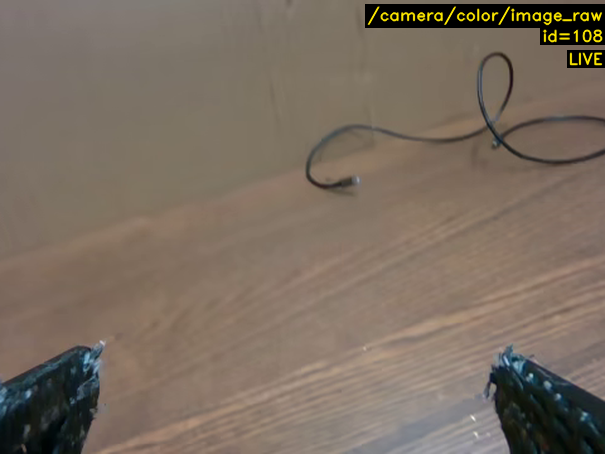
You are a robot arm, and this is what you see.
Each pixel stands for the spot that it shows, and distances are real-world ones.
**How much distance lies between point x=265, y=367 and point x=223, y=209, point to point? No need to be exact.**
about 30 centimetres

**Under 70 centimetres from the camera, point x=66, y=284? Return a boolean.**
true

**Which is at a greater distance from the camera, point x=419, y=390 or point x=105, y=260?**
point x=105, y=260

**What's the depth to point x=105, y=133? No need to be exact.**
about 54 centimetres

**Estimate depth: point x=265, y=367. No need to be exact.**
about 32 centimetres

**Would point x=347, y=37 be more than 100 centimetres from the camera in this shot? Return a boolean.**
false

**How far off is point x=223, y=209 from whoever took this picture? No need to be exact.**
about 57 centimetres

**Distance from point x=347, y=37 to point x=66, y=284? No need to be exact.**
about 49 centimetres

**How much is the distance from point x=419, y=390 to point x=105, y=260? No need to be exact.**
about 41 centimetres

